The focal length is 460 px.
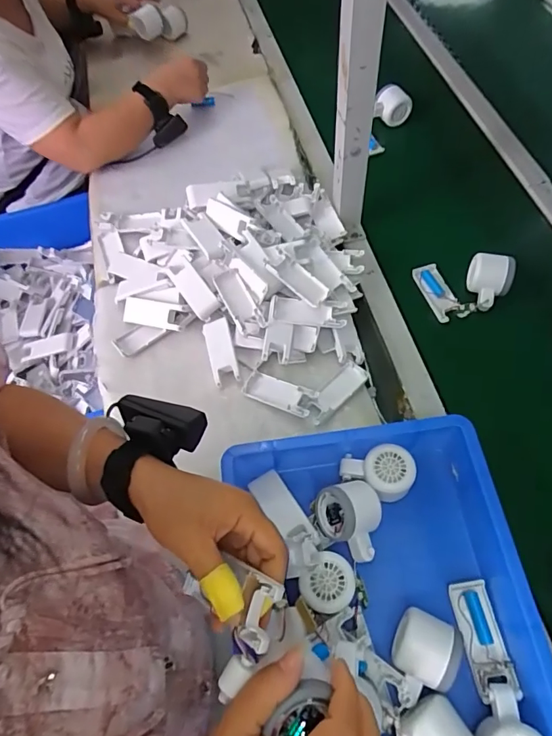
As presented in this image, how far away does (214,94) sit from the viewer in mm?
969

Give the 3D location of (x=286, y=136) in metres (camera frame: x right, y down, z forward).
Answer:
(0.021, -0.444, 0.882)

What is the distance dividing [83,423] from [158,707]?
0.691ft

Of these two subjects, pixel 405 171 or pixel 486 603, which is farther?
pixel 405 171

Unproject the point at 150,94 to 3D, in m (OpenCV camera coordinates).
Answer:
(-0.227, -0.493, 0.831)

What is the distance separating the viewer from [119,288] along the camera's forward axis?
2.350ft

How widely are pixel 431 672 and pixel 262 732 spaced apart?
0.229 m

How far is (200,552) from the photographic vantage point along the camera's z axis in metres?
0.305

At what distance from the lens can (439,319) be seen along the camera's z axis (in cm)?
68.8

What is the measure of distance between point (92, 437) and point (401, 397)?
1.333 feet

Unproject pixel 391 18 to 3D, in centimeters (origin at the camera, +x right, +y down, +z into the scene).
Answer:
(26.6, -80.1, 105.5)

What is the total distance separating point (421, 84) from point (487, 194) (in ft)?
0.990

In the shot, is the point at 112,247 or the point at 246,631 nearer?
the point at 246,631

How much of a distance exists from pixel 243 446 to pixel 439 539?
0.821 feet

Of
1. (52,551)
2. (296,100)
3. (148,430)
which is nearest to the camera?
(52,551)

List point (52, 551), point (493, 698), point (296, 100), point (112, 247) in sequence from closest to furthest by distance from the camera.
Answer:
point (52, 551) → point (493, 698) → point (112, 247) → point (296, 100)

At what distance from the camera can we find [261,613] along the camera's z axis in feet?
0.993

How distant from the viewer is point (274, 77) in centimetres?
100.0

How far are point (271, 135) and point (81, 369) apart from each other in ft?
1.868

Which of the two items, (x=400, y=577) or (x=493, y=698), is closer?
(x=493, y=698)

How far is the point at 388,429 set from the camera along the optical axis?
51.9 cm

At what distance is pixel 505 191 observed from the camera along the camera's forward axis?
0.840 meters

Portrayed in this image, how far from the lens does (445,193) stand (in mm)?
891
